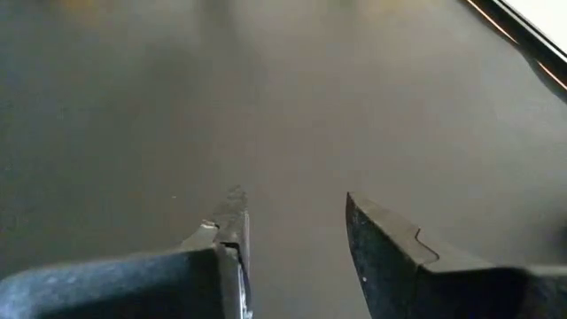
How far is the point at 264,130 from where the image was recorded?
1.085ft

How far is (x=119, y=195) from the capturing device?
288 millimetres

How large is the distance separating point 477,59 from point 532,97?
83mm

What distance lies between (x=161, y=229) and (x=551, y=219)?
0.384m

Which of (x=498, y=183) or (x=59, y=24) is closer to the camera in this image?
(x=498, y=183)

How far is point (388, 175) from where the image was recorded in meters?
0.306

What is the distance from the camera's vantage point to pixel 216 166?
307mm

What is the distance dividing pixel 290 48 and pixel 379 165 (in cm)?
20.8

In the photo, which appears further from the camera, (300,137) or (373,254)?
(300,137)

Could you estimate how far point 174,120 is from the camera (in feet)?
1.100

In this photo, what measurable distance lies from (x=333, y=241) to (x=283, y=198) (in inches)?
2.48

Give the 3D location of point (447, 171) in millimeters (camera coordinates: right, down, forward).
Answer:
(179, 14, 310)

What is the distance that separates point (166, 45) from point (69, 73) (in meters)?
0.127

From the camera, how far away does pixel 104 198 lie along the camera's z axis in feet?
0.936

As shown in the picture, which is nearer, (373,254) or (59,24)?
(373,254)

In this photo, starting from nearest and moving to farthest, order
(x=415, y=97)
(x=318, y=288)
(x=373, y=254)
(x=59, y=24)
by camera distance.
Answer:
(x=373, y=254), (x=318, y=288), (x=415, y=97), (x=59, y=24)

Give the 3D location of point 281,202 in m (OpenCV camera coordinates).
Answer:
(-0.002, 0.044, 0.288)

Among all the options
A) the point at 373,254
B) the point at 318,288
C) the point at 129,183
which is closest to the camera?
the point at 373,254

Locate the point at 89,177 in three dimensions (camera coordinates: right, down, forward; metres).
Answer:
(-0.201, 0.020, 0.296)

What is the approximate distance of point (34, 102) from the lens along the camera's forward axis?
34.5cm

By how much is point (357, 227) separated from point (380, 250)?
0.015 metres

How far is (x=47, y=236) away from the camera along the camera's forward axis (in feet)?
0.872

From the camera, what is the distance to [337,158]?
0.315 metres
